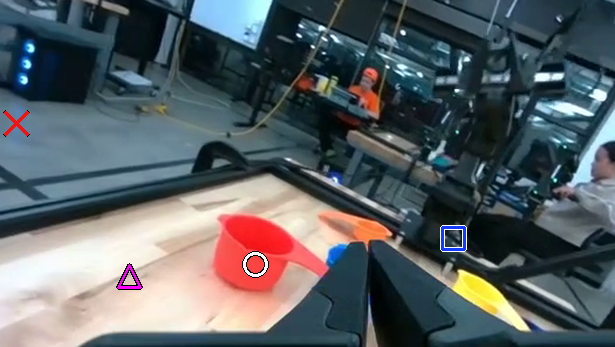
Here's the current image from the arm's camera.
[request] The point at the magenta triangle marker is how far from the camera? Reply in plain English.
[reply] The point at the magenta triangle marker is at a depth of 37 cm.
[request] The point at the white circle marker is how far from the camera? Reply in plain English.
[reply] Relative to the camera, the point at the white circle marker sits at a depth of 40 cm.
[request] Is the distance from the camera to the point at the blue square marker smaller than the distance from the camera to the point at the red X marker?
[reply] yes
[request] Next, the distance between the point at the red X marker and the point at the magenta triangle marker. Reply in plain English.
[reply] Going straight from the point at the red X marker to the point at the magenta triangle marker covers 288 cm.
